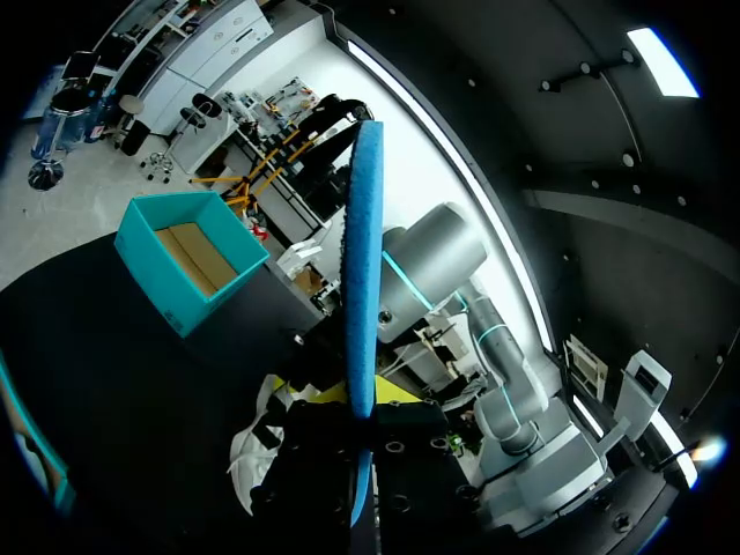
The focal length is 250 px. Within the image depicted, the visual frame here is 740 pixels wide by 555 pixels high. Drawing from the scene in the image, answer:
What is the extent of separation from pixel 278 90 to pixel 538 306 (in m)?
4.986

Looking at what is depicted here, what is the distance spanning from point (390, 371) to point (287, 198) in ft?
9.025

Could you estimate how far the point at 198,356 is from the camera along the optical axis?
16.60 inches

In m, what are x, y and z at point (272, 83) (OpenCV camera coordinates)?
(-1.329, -2.777, 2.352)

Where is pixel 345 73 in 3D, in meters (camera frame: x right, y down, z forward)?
(-0.308, -2.846, 2.391)

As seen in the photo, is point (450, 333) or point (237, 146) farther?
point (450, 333)

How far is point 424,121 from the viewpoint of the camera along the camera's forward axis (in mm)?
2381

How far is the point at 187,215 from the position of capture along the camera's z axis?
0.590 metres

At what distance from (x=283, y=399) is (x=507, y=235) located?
3.256 m

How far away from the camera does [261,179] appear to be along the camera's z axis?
2769mm

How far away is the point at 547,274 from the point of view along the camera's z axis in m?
2.946

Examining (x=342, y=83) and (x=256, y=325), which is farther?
(x=342, y=83)

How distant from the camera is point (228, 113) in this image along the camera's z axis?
6.163 ft

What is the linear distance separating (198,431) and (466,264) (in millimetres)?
522

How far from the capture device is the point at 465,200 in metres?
3.067

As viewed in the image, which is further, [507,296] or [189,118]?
[507,296]

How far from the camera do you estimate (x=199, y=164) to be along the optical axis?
2.053 m
